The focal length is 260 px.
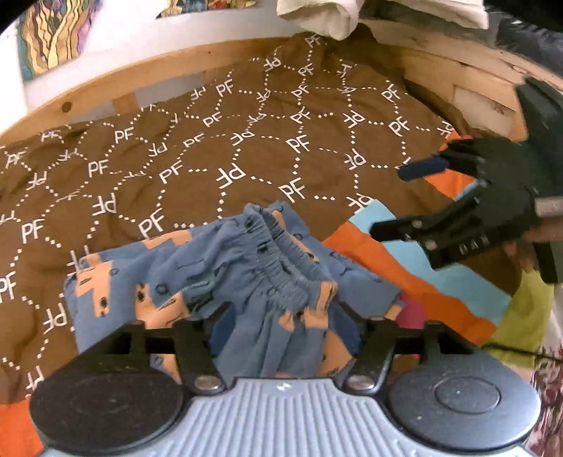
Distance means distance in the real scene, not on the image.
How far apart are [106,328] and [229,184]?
0.189m

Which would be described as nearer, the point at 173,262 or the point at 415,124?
the point at 173,262

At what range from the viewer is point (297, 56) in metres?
0.393

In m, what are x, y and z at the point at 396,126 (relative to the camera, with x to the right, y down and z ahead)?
(0.160, -0.169, 0.327)

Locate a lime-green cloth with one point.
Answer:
(528, 309)

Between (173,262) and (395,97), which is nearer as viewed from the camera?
(173,262)

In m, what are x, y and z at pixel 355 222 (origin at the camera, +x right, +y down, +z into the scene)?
(0.076, -0.022, 0.273)

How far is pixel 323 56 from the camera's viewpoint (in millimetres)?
394

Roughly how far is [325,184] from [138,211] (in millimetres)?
221

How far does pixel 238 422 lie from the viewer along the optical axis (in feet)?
0.153

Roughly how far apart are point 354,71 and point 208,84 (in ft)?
0.857

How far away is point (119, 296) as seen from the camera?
16.7cm

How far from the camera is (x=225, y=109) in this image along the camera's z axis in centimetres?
38.5

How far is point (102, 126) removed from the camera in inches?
12.32

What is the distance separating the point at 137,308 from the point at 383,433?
0.594ft

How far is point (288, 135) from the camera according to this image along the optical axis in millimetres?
316

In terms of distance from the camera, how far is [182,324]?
8.9 centimetres

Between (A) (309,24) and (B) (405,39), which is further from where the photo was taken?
(B) (405,39)
